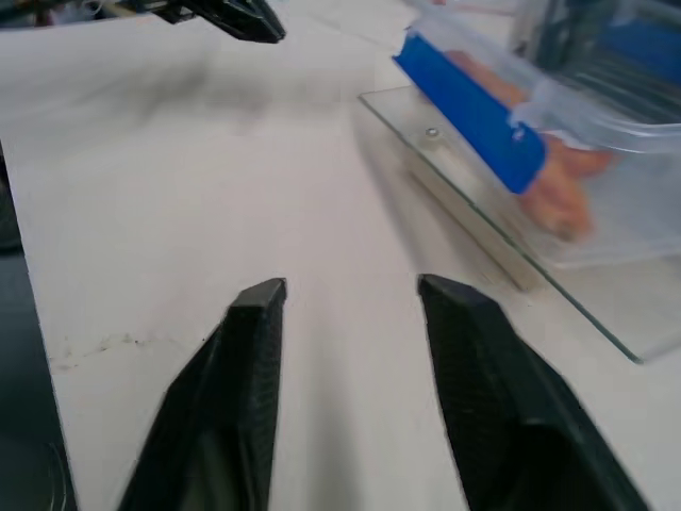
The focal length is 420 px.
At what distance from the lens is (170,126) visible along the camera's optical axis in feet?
1.107

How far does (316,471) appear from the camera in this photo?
5.75 inches

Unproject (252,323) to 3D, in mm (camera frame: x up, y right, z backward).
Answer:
(-12, -14, -74)

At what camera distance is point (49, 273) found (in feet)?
0.735

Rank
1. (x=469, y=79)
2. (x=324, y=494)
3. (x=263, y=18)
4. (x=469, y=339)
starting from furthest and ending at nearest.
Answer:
1. (x=263, y=18)
2. (x=469, y=79)
3. (x=324, y=494)
4. (x=469, y=339)

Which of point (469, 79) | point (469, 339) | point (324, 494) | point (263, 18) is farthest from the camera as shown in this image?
point (263, 18)

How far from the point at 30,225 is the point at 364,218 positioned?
7.93 inches

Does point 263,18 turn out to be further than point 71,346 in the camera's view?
Yes

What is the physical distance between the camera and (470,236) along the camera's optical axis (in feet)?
0.757

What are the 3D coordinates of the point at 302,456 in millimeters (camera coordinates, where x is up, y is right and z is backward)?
(-73, -11, -150)

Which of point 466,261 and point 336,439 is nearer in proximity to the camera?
point 336,439

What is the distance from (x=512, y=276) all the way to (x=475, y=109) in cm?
8.3

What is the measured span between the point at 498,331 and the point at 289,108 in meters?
0.320

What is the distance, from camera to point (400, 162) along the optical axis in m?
0.287

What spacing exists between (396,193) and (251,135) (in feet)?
0.423

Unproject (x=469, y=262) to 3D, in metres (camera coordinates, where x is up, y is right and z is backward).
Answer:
(-0.004, 0.070, -0.217)

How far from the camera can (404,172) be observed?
10.94 inches

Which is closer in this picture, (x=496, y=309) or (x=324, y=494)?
(x=496, y=309)

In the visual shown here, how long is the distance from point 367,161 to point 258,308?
22.9cm

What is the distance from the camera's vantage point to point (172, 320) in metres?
0.198

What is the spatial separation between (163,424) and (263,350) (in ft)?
0.063

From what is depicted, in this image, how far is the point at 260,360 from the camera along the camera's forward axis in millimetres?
70

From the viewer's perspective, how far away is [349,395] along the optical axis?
0.165m
